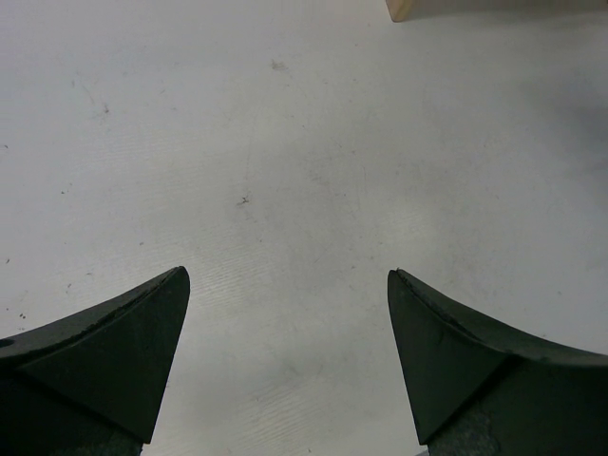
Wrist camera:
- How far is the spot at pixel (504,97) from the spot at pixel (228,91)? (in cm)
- Around 36.1 cm, point to point.
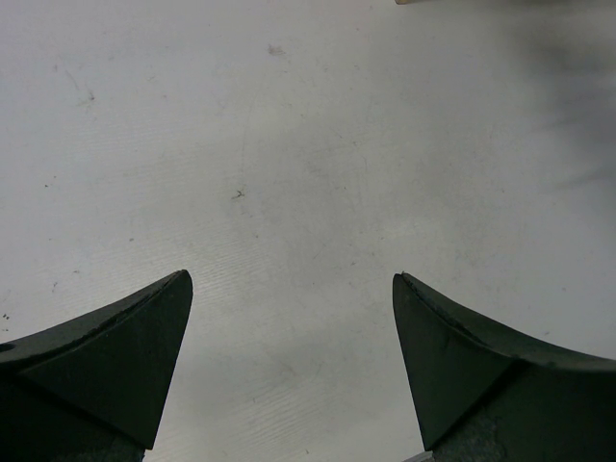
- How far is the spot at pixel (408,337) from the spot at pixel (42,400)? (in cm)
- Around 10.2 cm, point to point.
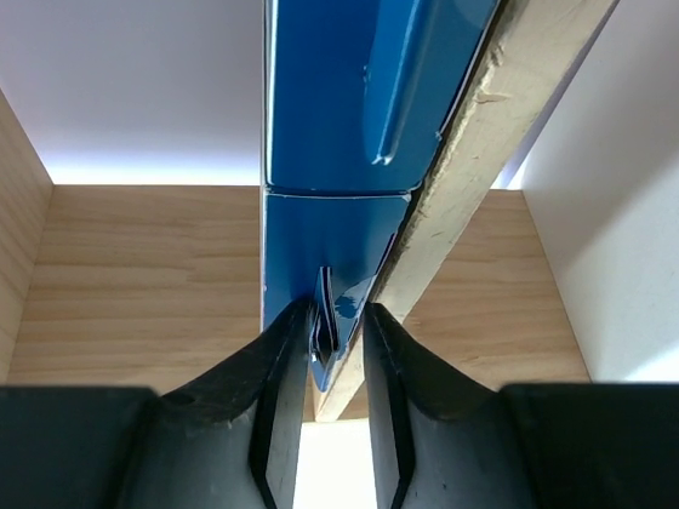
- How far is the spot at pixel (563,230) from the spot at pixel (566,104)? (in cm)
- Around 10.3 cm, point to point.
